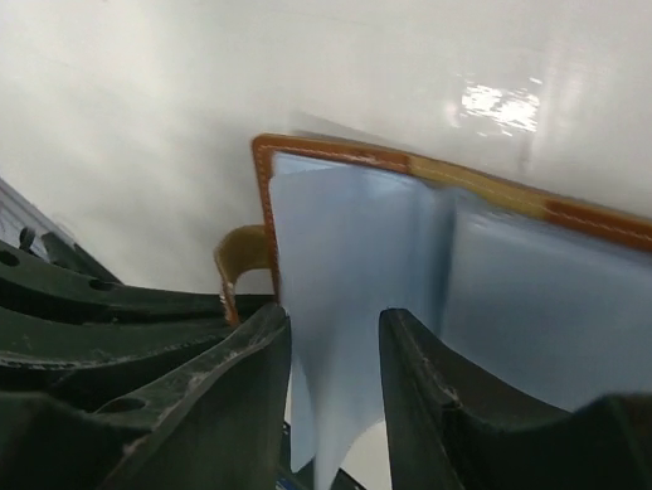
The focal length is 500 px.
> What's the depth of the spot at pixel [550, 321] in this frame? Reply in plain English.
About 4.8 inches from the camera.
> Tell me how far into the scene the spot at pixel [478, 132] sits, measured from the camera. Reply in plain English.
The depth is 5.0 inches.
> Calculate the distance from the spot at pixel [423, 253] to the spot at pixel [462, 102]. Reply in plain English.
Around 1.7 inches, point to point.
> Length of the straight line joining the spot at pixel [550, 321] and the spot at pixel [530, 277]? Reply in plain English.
My estimate is 0.5 inches.
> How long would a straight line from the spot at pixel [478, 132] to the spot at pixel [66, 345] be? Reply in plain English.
They're about 5.7 inches apart.
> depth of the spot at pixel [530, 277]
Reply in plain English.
Depth: 4.7 inches.
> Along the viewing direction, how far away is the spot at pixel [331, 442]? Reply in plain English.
I'd estimate 7.5 inches.
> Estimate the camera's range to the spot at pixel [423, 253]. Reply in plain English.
The depth is 5.7 inches.
